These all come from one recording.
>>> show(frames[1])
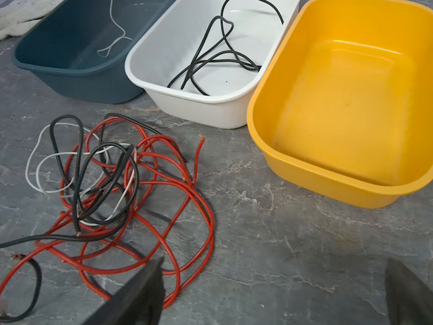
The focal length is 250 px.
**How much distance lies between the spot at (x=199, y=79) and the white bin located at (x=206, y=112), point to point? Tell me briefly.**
It's about 10.1 centimetres.

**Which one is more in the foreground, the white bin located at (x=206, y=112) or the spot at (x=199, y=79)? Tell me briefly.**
The white bin located at (x=206, y=112) is the nearer one.

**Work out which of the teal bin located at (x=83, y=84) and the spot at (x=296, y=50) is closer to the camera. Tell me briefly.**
the spot at (x=296, y=50)

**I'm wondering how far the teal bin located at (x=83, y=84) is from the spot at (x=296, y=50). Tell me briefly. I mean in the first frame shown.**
Looks like 25.5 centimetres.

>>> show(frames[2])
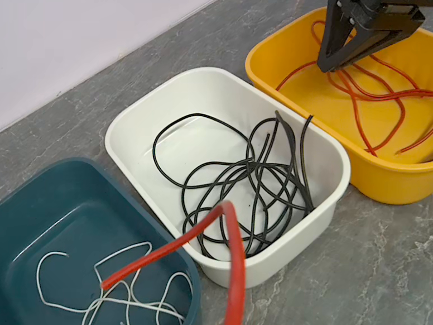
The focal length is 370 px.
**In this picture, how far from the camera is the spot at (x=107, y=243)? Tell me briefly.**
39.2 centimetres, roughly.

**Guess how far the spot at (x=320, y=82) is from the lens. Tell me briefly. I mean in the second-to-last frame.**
Around 29.7 centimetres.

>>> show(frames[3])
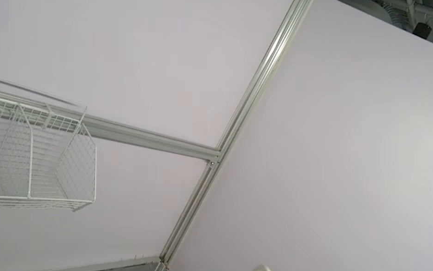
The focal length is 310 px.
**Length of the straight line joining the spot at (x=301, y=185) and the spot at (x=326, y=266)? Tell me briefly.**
Looks like 21.7 centimetres.

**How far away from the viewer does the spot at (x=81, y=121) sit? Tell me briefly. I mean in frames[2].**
Estimated at 55.0 centimetres.

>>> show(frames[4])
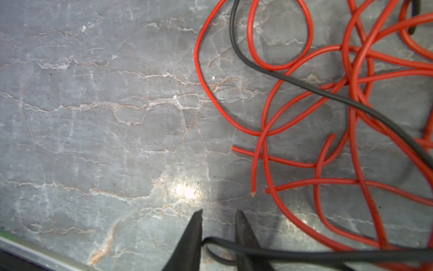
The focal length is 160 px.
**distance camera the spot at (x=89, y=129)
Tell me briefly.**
Depth: 14.2 centimetres.

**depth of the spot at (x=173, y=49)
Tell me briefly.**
It's roughly 12.7 centimetres from the lens.

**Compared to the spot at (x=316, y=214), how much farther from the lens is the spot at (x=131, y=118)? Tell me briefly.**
The spot at (x=131, y=118) sits 2.7 centimetres further back.

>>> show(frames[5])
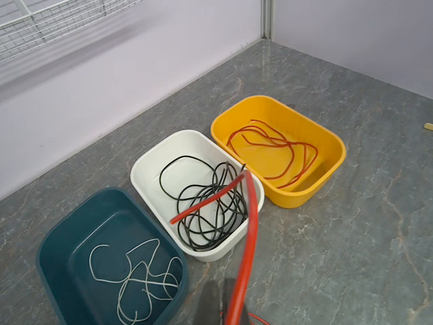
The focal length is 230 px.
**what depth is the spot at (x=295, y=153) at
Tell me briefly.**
Maybe 48.8 centimetres.

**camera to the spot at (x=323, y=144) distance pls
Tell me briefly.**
Its depth is about 45.0 centimetres.

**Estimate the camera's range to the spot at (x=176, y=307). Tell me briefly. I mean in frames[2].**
The camera is 33.3 centimetres from the spot at (x=176, y=307).

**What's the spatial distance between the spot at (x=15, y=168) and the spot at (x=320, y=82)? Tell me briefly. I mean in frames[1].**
Straight line: 37.7 centimetres.

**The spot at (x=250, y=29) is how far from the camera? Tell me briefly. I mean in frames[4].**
It's 9.9 centimetres away.

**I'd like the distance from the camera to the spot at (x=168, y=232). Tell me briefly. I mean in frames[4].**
It's roughly 12.7 centimetres from the lens.

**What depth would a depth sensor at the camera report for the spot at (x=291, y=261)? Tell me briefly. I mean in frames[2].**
About 35.3 centimetres from the camera.

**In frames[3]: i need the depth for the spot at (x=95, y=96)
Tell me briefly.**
I'd estimate 72.2 centimetres.

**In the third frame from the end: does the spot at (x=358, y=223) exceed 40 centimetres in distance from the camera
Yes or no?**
yes

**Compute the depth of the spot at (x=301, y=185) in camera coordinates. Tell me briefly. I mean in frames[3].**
The depth is 84.6 centimetres.

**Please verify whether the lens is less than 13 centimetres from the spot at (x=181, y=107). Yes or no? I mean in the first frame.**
no

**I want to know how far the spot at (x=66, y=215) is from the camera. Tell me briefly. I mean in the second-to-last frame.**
It's roughly 14.6 centimetres from the lens.

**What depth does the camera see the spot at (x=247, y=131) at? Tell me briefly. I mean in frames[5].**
Looks like 54.6 centimetres.

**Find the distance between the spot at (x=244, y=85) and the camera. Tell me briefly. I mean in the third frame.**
That's 99.2 centimetres.

